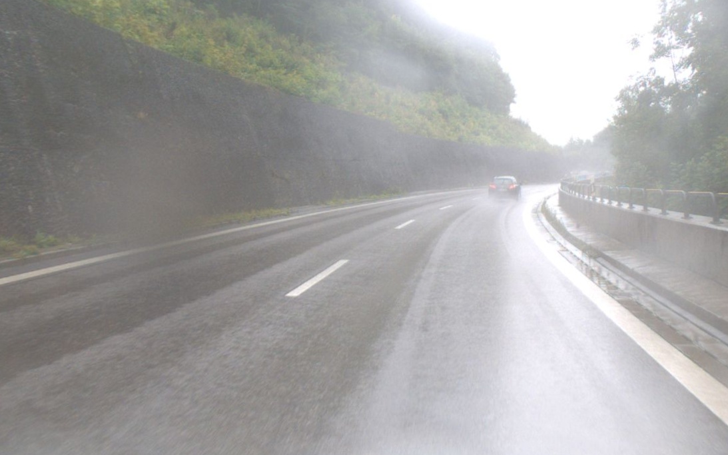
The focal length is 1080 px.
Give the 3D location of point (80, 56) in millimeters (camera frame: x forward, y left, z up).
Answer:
(25546, 6552, 3783)

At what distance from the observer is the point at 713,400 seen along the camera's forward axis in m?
7.29

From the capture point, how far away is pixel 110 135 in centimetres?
2610

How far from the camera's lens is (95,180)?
2416 cm

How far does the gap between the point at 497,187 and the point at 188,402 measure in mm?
55247

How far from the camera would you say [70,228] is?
21570 mm

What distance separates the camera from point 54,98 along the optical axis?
76.2 ft

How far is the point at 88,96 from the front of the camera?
25.3m

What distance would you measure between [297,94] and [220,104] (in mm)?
18055

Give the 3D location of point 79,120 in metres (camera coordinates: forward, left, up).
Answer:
(24.22, 6.20, 2.26)

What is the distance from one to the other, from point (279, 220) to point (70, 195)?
44.4 feet

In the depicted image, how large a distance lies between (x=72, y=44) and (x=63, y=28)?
47cm

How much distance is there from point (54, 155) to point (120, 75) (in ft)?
20.4

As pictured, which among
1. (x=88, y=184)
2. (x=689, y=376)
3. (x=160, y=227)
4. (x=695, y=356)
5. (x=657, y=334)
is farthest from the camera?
(x=160, y=227)

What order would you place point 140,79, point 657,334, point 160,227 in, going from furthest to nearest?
point 140,79 > point 160,227 > point 657,334

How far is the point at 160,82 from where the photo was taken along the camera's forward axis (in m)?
31.7

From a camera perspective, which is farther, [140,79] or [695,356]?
[140,79]

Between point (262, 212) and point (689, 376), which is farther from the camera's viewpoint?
point (262, 212)

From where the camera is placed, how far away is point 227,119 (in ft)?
125

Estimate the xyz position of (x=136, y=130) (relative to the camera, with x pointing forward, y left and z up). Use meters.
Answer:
(27.94, 5.73, 2.37)

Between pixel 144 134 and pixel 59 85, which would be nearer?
pixel 59 85

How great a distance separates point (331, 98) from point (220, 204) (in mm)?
33835

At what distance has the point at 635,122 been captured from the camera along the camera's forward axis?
49.3m
